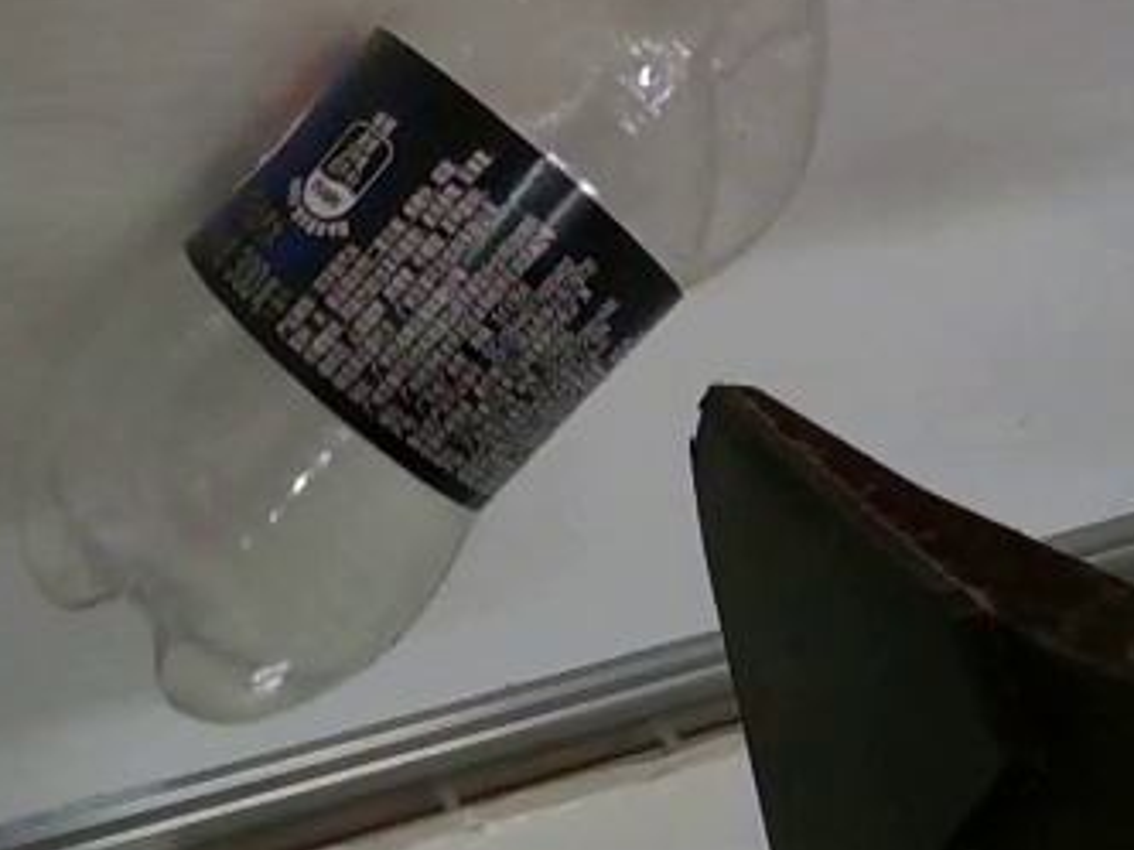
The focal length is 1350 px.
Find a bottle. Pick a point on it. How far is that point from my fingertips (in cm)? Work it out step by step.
Where the fingertips would meet: pixel (322, 413), depth ≈ 14.9 cm
Bottle: pixel (568, 128), depth ≈ 16.5 cm
Forward = object depth - fingertip depth = 16.5 - 14.9 = 1.6 cm
Right of the fingertips ≈ 3.0 cm
Down from the fingertips ≈ -3.3 cm
Total distance = √(forward² + right² + down²) = √(1.6² + 3.0² + (-3.3)²) = 4.7 cm
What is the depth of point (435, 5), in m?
0.18
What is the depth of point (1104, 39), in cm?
24.8
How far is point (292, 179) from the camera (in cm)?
17.3
